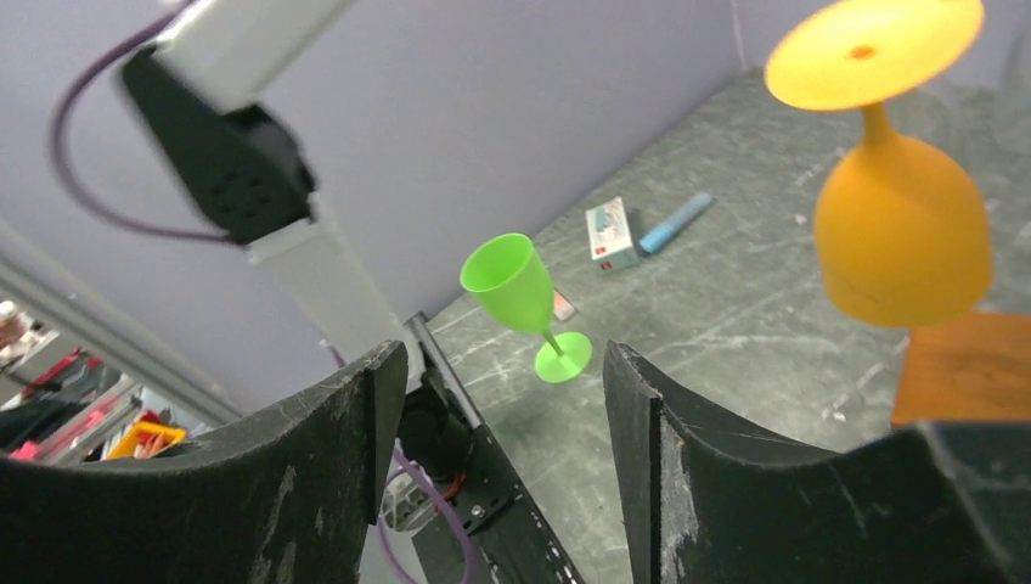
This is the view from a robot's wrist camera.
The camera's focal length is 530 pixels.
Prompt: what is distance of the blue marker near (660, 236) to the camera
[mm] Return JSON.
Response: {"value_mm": 683}

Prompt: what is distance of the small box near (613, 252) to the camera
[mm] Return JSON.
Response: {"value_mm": 679}

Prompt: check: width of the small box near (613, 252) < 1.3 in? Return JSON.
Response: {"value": false}

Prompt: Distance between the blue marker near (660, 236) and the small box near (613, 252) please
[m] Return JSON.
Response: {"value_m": 0.066}

